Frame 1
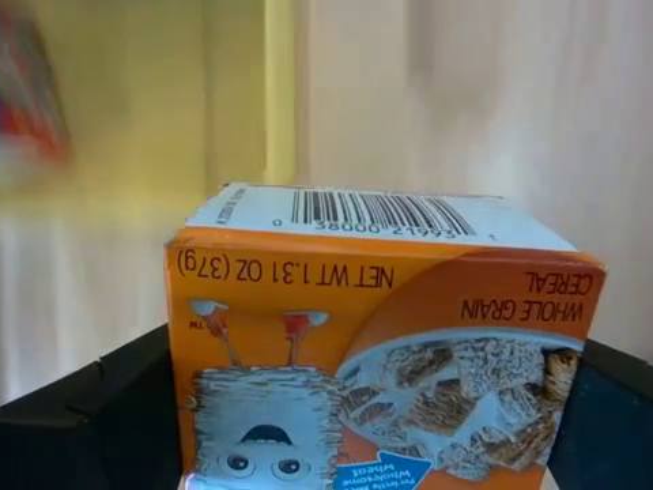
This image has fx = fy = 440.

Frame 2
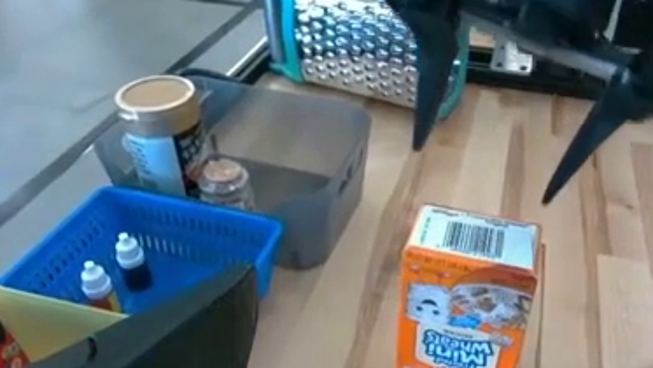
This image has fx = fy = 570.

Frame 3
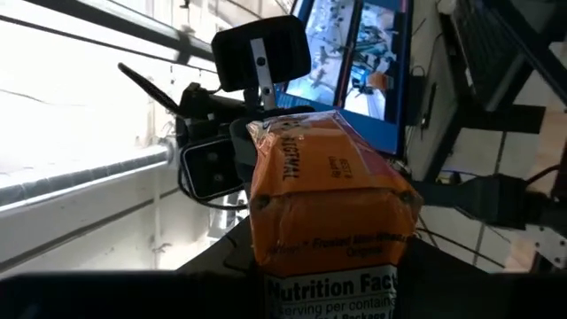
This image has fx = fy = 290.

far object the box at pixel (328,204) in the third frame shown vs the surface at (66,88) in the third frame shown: The surface at (66,88) in the third frame shown
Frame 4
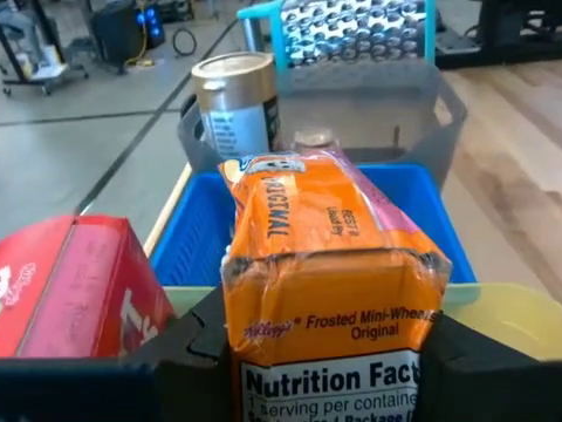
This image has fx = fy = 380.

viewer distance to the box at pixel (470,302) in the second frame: 30.3 cm
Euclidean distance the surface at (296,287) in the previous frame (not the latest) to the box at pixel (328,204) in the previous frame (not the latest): 2.0 cm
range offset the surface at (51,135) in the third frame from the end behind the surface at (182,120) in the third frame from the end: 174.8 cm
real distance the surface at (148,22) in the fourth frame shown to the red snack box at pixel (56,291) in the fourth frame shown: 493.6 cm
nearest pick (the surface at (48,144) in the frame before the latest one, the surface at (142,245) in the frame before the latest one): The surface at (48,144) in the frame before the latest one
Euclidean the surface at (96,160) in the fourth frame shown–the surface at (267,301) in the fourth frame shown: 257.8 cm
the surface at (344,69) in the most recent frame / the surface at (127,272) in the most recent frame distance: 30.7 cm
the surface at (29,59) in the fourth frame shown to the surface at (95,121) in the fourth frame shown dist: 144.3 cm
